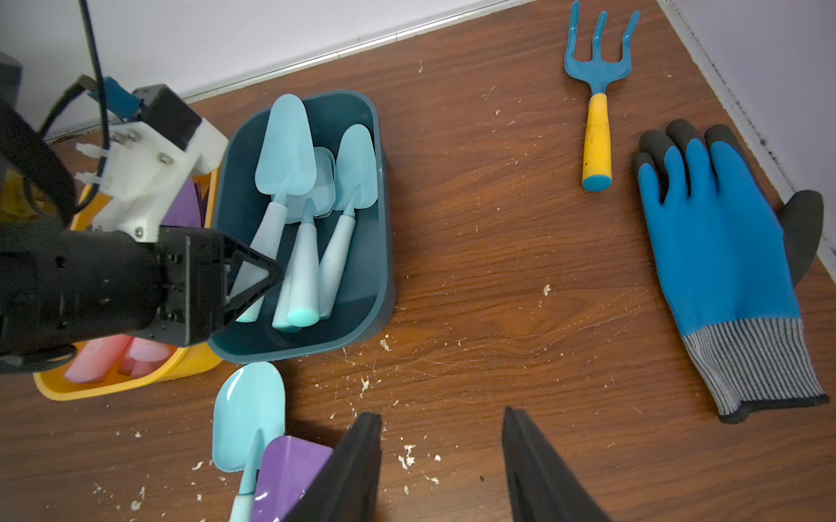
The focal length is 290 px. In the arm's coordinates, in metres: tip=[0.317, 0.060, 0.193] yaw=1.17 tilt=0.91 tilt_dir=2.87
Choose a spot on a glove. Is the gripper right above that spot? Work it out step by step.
Glove: at (715, 231)
Where the gripper would land: (468, 416)
Gap right in the image ≈ 0.223 m
Gap up in the image ≈ 0.140 m
Image right, in the arm's axes = (cos(yaw), sin(yaw)) = (cos(1.17), sin(1.17)) = (0.390, 0.921)
Image up, in the arm's axes = (-sin(yaw), cos(yaw)) = (-0.921, 0.390)
Move = gap right * image right + gap up * image up = 0.223 * (0.390, 0.921) + 0.140 * (-0.921, 0.390) = (-0.042, 0.260) m
New position = tip + move = (0.317, 0.060) + (-0.042, 0.260) = (0.275, 0.320) m
Distance to move = sqrt((-0.042)^2 + 0.260^2) = 0.263 m
Lined up (within 0.02 m)? 0.263 >= 0.02, so no
